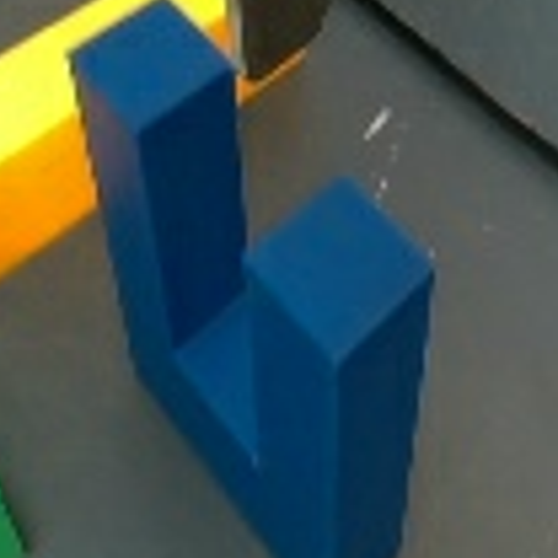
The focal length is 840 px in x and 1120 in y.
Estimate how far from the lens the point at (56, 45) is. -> I'd say 32.4 cm.
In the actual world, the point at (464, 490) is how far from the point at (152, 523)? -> Estimated: 9.9 cm.
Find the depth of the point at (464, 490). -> The camera is 26.6 cm from the point at (464, 490).
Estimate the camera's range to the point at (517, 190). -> The camera is 33.4 cm from the point at (517, 190).
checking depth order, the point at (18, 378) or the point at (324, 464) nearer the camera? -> The point at (324, 464) is nearer.
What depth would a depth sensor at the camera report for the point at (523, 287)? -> 30.9 cm, roughly.
